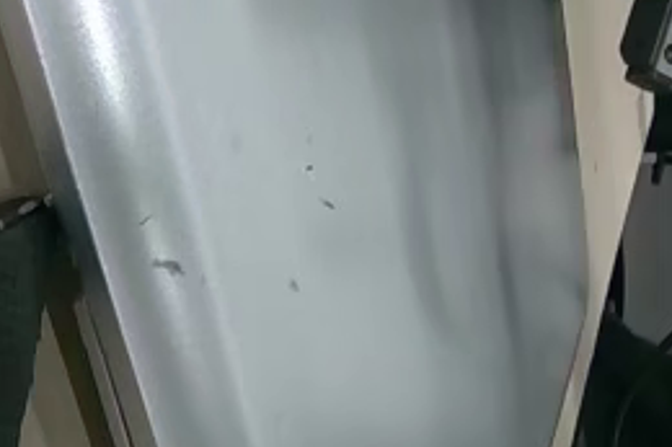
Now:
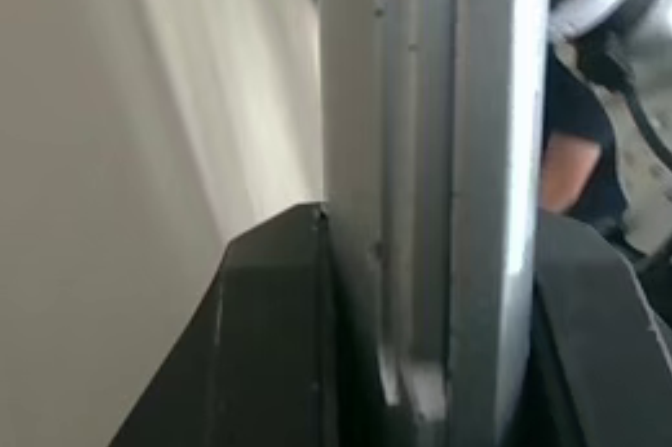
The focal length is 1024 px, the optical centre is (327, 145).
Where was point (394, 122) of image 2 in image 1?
moved
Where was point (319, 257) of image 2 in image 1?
on the gripper
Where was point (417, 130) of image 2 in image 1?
moved
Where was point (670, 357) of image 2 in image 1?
on the gripper
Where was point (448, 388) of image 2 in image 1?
moved
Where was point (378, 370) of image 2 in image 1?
on the gripper
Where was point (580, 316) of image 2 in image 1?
on the gripper
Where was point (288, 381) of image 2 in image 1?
on the gripper
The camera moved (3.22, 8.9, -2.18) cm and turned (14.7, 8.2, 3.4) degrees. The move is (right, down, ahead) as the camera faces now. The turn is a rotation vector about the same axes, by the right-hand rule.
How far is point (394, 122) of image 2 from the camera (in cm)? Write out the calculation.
Match in image 1: it moved, so can't triangulate
Depth ~ 6.1 cm
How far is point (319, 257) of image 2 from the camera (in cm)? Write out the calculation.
Match in image 1: it moves with the camera, so can't triangulate
Depth ~ 7.6 cm
